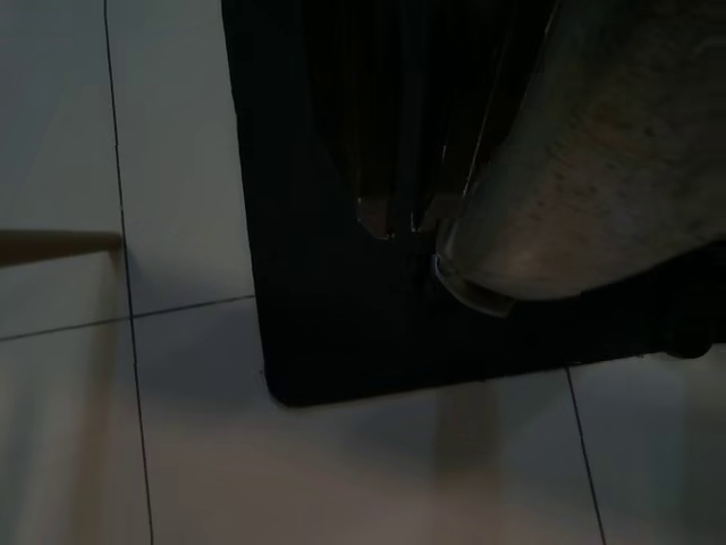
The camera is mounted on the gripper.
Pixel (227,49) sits 616 mm from the camera.
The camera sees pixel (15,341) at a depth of 596 mm.
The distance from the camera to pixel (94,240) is 536 mm.
